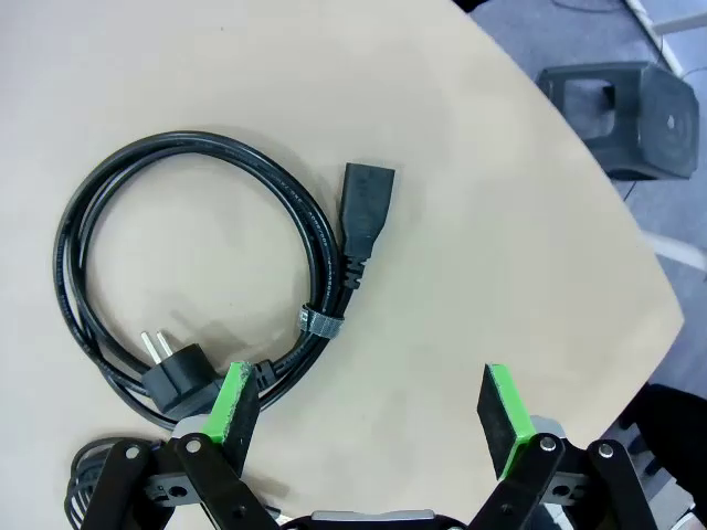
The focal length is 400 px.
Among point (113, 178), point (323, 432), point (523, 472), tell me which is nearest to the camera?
point (523, 472)

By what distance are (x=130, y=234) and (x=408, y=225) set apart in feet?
0.47

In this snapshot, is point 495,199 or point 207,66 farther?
point 495,199

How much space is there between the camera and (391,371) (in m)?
0.22

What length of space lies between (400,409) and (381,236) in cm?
10.3

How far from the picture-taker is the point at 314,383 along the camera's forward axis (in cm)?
21.7

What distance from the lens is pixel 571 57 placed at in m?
1.00

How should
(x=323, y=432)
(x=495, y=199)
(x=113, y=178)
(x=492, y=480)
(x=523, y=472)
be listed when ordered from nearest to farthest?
(x=523, y=472), (x=113, y=178), (x=495, y=199), (x=323, y=432), (x=492, y=480)

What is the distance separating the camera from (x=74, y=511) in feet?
0.69

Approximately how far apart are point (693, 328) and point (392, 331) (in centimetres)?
190.9

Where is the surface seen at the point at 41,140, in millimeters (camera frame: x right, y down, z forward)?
(-173, -73, 164)

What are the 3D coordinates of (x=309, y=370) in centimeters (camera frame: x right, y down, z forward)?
(-2.4, 5.3, 21.5)

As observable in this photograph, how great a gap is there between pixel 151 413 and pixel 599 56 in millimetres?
1466

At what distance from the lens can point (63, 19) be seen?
148 mm

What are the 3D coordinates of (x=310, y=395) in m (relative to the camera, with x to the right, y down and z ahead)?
(-0.025, 0.069, 0.219)

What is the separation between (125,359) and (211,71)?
158 millimetres

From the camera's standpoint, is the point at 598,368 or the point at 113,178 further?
the point at 598,368

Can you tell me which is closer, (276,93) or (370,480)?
(276,93)

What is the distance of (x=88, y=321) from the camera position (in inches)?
7.23

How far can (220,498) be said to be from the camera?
2.87 inches

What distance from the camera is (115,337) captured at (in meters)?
0.20

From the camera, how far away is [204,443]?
0.09 m

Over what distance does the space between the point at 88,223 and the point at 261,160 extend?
0.10 metres
